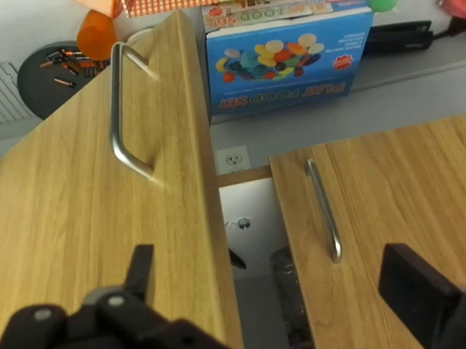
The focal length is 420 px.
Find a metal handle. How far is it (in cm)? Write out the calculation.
Pixel: (312, 172)
Edge pixels: (309, 159), (339, 261)
Span in pixels = √((339 − 309)² + (261 − 159)²) = 106 px
Real span ≈ 10.4 cm
Distance = focal length × real span ÷ span in pixels = 420 × 10.4 ÷ 106 = 41.2 cm
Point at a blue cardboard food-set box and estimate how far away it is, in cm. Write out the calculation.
Pixel: (282, 62)
Edge pixels: (209, 74), (364, 44)
Span in pixels = √((364 − 209)² + (74 − 44)²) = 158 px
Real span ≈ 27.6 cm
Distance = focal length × real span ÷ span in pixels = 420 × 27.6 ÷ 158 = 73.4 cm
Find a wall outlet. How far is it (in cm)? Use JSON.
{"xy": [236, 155], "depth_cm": 91.0}
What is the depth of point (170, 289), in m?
0.212
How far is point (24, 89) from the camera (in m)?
0.963
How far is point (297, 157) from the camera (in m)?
0.452
